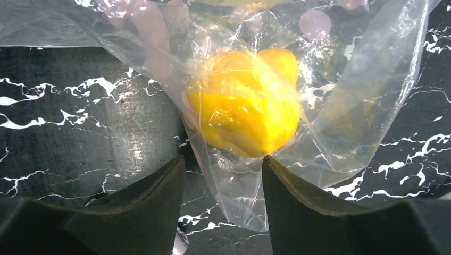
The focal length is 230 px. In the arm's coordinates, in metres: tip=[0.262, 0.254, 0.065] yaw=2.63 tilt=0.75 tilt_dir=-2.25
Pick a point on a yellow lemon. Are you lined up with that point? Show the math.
Yellow lemon: pixel (245, 111)
Where the gripper would land if it went straight down: (215, 146)
Error right in the image ≈ 0.010 m
Error up in the image ≈ 0.032 m
Image right, in the arm's axes = (cos(yaw), sin(yaw)) = (cos(2.63), sin(2.63)) = (-0.872, 0.490)
Image up, in the arm's axes = (-sin(yaw), cos(yaw)) = (-0.490, -0.872)
Move = error right * image right + error up * image up = 0.010 * (-0.872, 0.490) + 0.032 * (-0.490, -0.872) = (-0.024, -0.023) m
Goal = tip + move = (0.262, 0.254) + (-0.024, -0.023) = (0.238, 0.231) m
Length of the move = sqrt((-0.024)^2 + (-0.023)^2) = 0.033 m
Lined up (within 0.02 m)? 0.033 >= 0.02, so no
